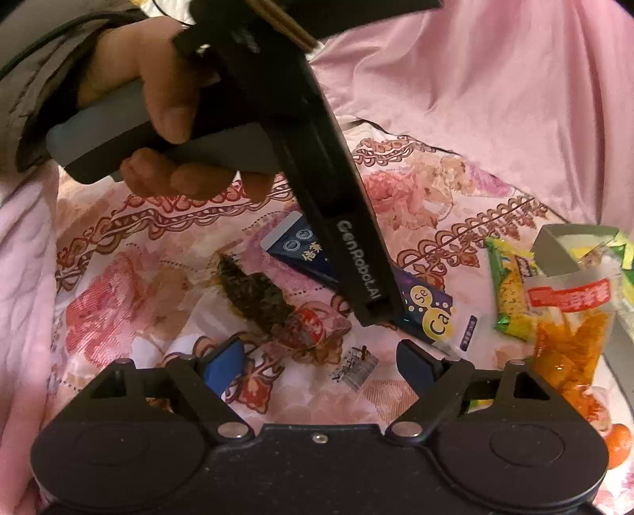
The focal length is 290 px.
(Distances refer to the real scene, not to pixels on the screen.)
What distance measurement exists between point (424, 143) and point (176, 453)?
445 millimetres

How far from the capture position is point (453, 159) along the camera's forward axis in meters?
0.35

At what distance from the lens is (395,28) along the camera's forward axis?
1.373ft

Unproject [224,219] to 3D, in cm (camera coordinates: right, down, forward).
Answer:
(-8.0, -4.5, 23.7)

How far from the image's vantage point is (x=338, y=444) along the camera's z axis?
0.05 metres

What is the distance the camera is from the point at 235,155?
0.12m

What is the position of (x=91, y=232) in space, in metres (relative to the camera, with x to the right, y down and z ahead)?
(-0.190, -0.034, 0.192)

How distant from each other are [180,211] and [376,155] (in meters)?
0.24

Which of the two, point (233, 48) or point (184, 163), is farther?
point (184, 163)

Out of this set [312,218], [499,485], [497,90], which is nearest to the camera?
[499,485]

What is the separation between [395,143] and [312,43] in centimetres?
35.3

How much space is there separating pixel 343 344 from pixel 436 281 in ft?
0.30

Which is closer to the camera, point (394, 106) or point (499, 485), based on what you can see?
point (499, 485)

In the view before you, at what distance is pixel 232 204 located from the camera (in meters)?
0.26

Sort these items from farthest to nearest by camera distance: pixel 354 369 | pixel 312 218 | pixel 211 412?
pixel 354 369 > pixel 312 218 > pixel 211 412

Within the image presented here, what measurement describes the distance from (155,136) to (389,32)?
0.56m

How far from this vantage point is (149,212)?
206 mm

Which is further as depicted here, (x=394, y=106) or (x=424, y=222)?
(x=394, y=106)

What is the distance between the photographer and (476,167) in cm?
34.9

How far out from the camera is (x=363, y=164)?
0.33 metres

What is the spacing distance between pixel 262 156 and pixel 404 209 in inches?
7.25

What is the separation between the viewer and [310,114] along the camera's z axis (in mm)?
80

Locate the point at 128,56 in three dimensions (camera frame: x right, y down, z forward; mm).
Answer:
(-74, -85, 73)
